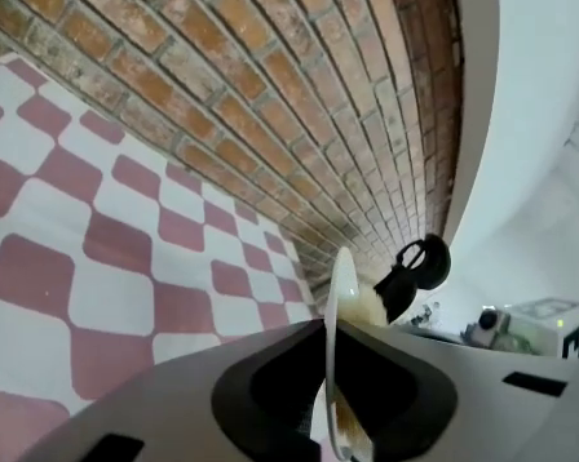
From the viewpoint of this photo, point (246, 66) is 27.8 cm away.
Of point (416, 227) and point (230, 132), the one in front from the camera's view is point (230, 132).
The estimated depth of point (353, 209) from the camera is 68.6 cm.
